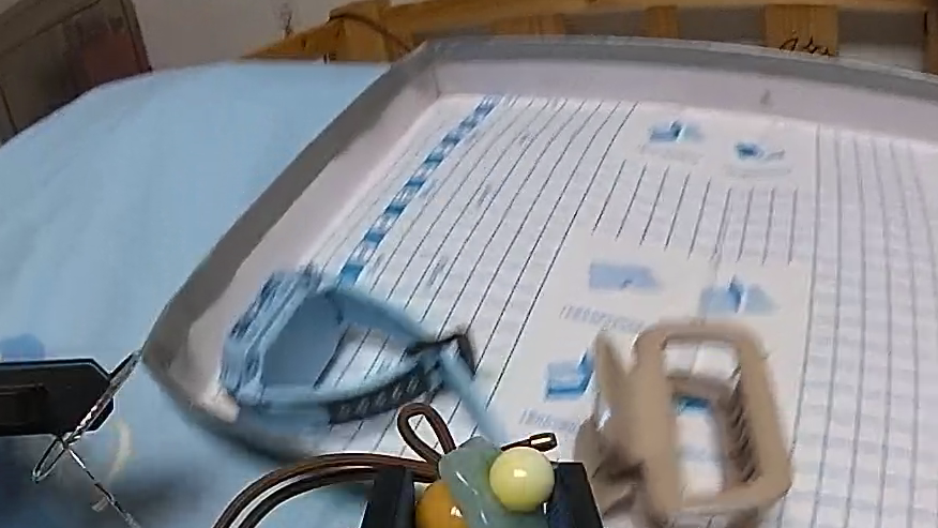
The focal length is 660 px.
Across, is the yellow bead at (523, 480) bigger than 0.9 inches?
No

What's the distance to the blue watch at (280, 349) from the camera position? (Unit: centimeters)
Roughly 20.8 centimeters

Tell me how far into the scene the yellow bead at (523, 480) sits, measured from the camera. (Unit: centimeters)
Roughly 10.9 centimeters

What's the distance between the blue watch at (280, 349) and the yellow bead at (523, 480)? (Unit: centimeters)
Roughly 12.3 centimeters

